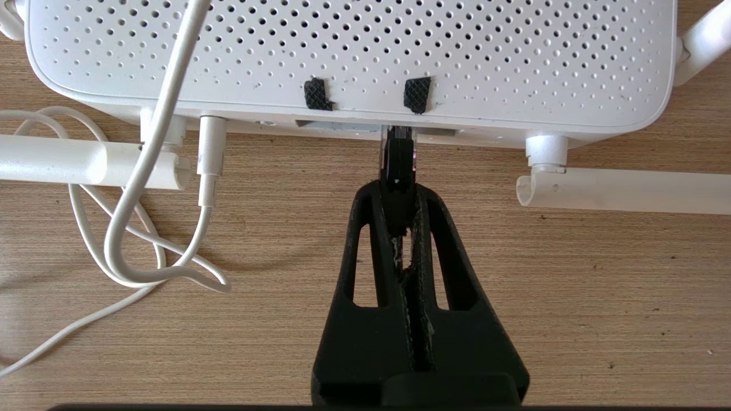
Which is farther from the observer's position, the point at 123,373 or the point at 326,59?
the point at 123,373

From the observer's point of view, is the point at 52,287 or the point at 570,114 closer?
the point at 570,114

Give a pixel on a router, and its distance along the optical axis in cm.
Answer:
[352, 56], 11.6 cm

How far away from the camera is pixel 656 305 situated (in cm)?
18.0

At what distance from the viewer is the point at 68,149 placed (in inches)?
4.74

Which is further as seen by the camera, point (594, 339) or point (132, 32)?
point (594, 339)

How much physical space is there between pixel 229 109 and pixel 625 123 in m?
0.129

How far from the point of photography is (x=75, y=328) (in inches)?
6.57

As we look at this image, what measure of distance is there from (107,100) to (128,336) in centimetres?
11.1

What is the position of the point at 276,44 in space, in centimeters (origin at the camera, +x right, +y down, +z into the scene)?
(-2.7, -4.9, 11.5)

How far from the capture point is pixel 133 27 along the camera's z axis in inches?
4.42

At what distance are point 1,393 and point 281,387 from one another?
0.128m

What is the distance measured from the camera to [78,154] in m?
0.120

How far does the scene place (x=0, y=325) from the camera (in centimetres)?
16.7

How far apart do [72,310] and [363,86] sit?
16.4 cm

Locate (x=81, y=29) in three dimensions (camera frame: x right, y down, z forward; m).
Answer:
(-0.084, -0.052, 0.111)

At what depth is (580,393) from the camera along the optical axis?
181 mm

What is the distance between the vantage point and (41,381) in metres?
0.169

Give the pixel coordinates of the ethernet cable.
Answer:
(398,163)
